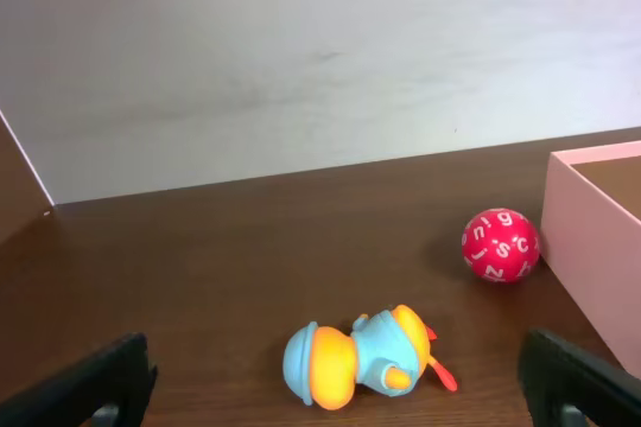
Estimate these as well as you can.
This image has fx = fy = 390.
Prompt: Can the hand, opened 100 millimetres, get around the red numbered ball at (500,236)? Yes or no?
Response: yes

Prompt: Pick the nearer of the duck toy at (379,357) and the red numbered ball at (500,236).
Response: the duck toy

